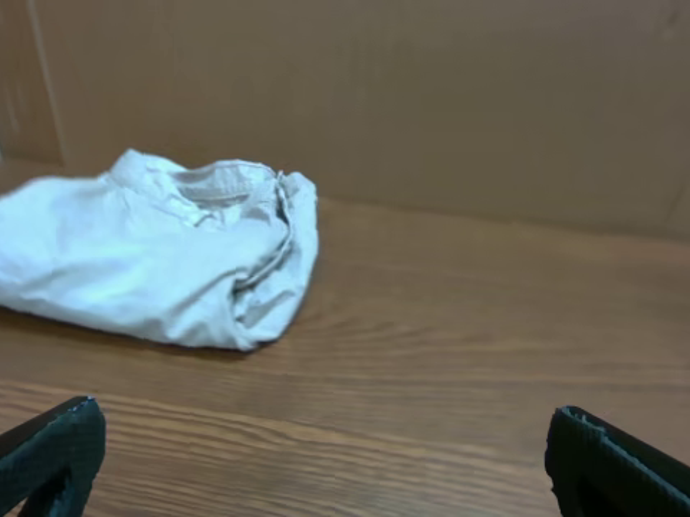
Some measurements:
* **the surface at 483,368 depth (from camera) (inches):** 14.5
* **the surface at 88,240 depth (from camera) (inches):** 14.2
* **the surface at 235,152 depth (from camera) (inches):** 24.0
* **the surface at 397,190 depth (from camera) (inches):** 24.4
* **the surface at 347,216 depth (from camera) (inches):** 23.1
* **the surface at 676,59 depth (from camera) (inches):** 20.6
